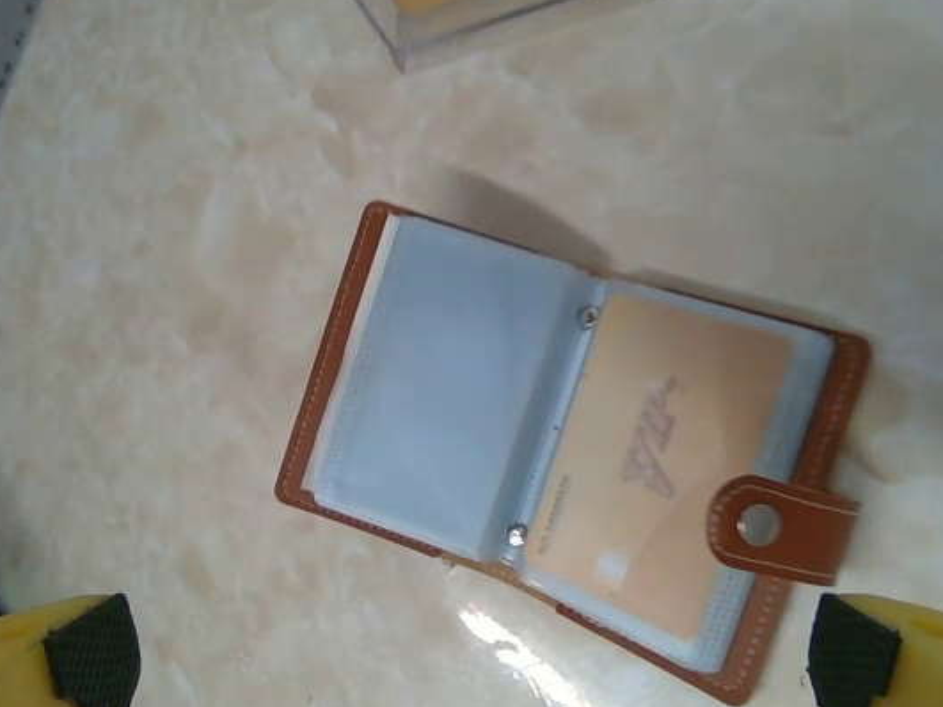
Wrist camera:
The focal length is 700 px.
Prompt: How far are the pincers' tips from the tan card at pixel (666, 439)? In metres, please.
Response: 0.116

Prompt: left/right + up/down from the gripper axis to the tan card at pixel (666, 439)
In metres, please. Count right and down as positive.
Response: 0.054, 0.031

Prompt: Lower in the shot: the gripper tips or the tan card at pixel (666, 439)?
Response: the gripper tips

